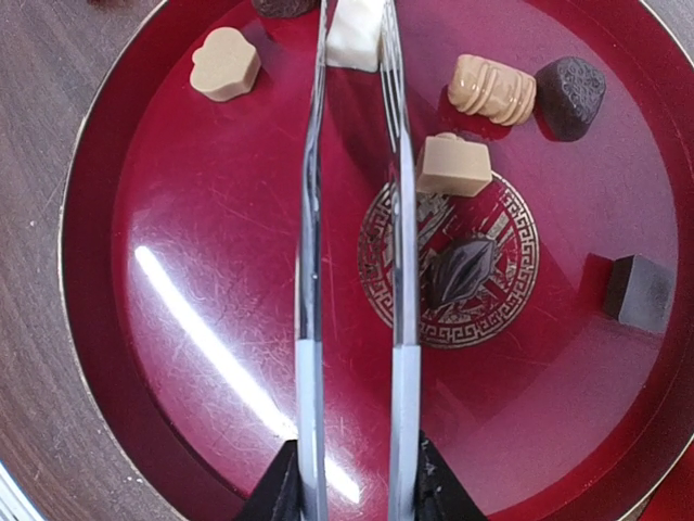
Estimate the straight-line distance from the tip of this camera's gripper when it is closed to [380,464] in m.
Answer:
0.052

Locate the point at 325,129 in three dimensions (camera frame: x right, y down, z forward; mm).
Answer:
(-10, -48, 132)

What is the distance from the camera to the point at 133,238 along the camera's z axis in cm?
13.4

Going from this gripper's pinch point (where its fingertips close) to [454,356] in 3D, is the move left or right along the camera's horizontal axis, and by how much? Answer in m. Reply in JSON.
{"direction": "right", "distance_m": 0.037}

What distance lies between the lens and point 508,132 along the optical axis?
0.426ft

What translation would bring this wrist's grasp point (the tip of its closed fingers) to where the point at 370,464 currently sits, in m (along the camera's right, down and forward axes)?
(0.006, 0.029, 0.042)

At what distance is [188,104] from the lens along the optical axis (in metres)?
0.132

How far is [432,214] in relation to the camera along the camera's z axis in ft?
0.427

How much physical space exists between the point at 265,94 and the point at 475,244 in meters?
0.097

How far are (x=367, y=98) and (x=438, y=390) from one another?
0.376ft

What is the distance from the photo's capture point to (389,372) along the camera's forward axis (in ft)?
0.437

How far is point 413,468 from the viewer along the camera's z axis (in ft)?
0.233

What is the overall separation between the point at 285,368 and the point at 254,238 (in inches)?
1.98

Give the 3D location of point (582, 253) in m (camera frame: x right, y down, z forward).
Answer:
(0.094, -0.002, 0.131)

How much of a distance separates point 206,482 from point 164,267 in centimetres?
9.4

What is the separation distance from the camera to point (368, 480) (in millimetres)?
134

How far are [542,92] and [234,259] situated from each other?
5.41 inches

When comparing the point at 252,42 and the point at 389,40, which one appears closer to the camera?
the point at 389,40

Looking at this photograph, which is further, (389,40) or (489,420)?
(489,420)

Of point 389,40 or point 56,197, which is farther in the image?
point 56,197

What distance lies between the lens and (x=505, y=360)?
13.2cm

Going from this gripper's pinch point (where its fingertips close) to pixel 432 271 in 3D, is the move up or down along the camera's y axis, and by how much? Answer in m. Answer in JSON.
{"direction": "up", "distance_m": 0.050}

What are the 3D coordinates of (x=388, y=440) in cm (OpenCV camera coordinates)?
(1.4, 7.2, 13.4)

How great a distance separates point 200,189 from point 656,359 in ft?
0.720

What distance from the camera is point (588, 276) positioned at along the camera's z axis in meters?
0.131
